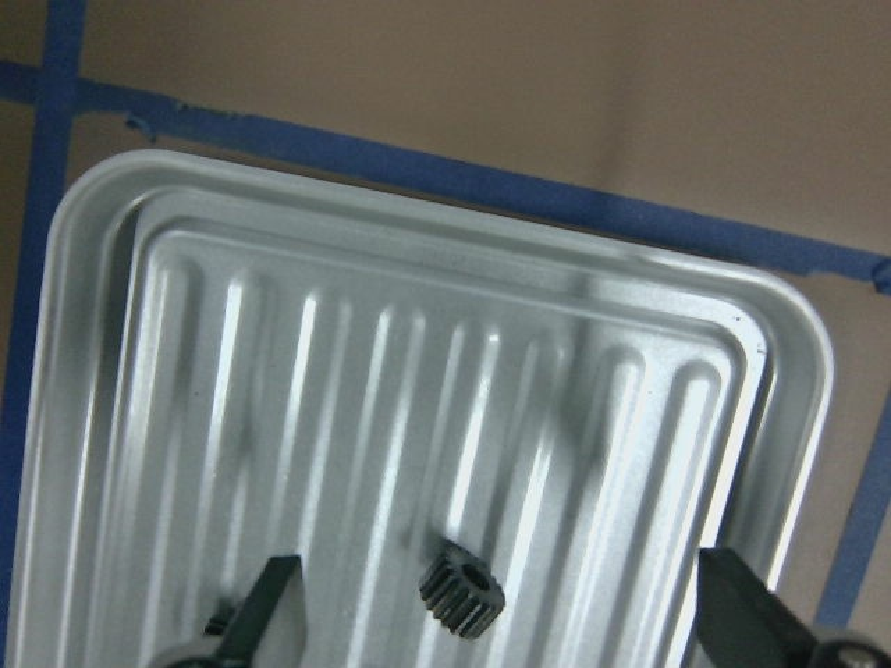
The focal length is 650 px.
In your own frame, how far and which ways do you need to move to touch the small black toothed bearing gear?
0.008 m to the left; 0.010 m down; 0.006 m forward
